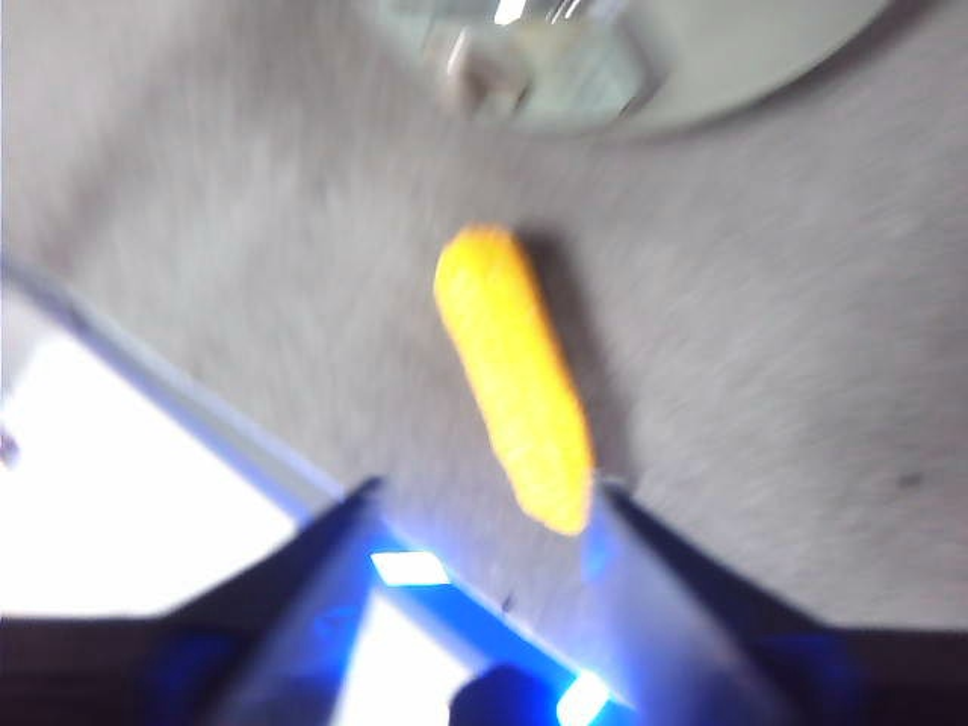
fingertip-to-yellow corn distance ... 6.9 inches
